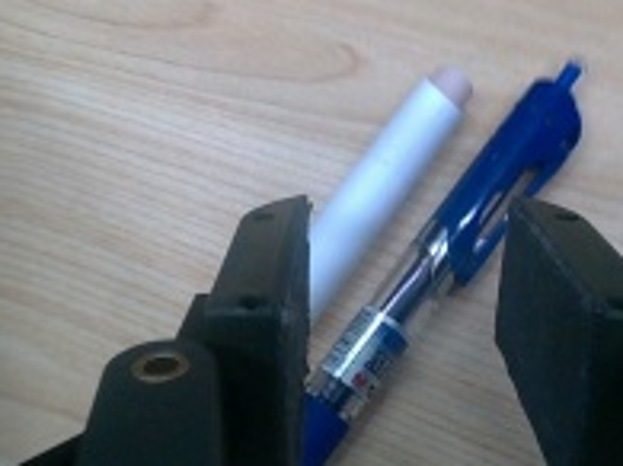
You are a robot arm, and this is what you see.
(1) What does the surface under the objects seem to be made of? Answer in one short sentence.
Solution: It seems to be made of wood or a wood-look laminate.
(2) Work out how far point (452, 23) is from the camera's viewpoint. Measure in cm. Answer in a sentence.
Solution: The distance from the camera to point (452, 23) is 17.2cm.
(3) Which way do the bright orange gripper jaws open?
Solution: The jaws are black, not orange; they open sideways.
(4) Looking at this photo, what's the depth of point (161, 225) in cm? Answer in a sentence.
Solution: Seen from the camera, point (161, 225) lies at a depth of 15.9cm.
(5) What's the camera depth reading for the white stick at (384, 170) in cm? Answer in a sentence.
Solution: The depth of the white stick at (384, 170) is 14.5cm.
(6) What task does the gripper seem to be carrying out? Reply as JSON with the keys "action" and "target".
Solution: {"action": "reaching to grasp", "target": "pen"}
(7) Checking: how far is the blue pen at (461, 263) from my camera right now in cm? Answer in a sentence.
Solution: The picture puts the blue pen at (461, 263) at a depth of 14.0cm.
